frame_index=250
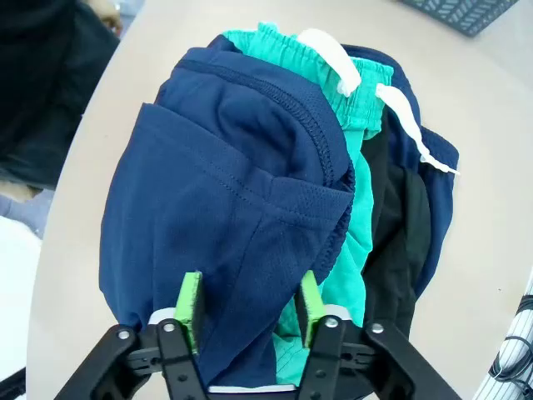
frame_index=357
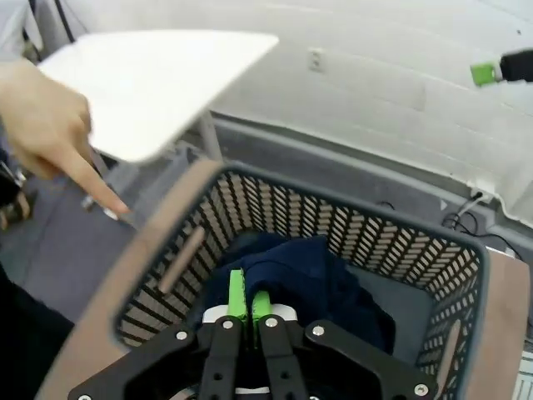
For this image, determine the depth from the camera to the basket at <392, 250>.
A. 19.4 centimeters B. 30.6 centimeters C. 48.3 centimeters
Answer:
B. 30.6 centimeters
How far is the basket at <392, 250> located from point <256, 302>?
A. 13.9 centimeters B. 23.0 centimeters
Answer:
B. 23.0 centimeters
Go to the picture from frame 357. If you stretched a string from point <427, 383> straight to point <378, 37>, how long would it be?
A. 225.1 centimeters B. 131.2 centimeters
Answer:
B. 131.2 centimeters
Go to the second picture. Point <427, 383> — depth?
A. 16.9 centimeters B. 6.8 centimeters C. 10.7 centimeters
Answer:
B. 6.8 centimeters
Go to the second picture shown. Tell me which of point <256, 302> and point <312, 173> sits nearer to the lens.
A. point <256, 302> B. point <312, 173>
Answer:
A. point <256, 302>
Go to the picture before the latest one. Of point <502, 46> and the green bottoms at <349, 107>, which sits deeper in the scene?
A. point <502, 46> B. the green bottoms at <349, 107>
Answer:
A. point <502, 46>
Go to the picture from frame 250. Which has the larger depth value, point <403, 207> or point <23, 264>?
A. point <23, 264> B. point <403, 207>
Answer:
A. point <23, 264>
